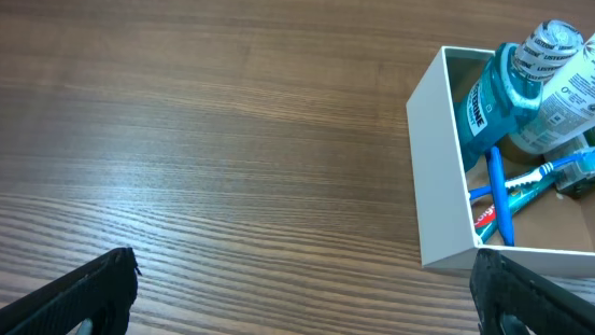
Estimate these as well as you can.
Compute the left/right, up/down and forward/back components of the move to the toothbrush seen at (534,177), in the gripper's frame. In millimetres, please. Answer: Right: 217 millimetres, then down: 103 millimetres, then forward: 211 millimetres.
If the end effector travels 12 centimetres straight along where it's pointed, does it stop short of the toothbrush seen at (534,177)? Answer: Yes.
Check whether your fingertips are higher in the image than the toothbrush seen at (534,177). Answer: No.
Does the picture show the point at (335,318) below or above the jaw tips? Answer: Below.
